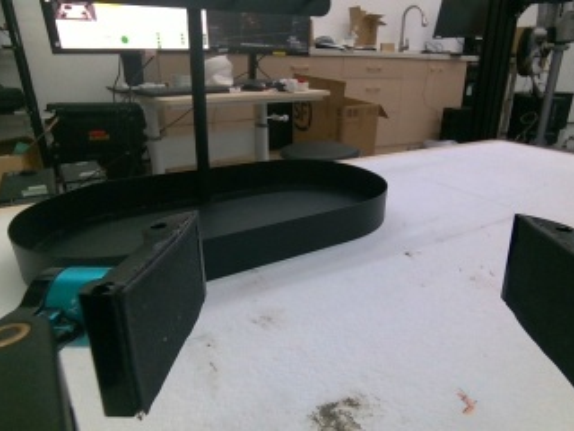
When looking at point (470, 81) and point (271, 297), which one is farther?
point (470, 81)

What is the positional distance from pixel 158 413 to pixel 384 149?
3.221 meters

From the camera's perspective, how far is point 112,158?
2628 millimetres

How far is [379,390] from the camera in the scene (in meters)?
0.171

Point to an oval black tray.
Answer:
(295, 211)

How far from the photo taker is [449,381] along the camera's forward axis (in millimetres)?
173

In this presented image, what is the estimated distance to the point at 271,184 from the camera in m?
0.428

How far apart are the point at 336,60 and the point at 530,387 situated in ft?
9.147

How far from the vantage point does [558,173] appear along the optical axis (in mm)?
498

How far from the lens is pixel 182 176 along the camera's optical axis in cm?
38.1

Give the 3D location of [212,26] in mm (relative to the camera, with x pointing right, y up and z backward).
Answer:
(-325, 834, -1738)

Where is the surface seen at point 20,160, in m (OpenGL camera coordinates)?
(-1.388, 0.286, -2.132)

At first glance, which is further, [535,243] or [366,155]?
[366,155]

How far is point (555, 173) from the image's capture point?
49.8cm

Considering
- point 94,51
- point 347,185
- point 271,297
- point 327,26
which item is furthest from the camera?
point 327,26

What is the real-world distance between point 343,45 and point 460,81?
3.971 ft

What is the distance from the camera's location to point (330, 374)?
0.181 m

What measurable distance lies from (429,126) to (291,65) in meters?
1.469
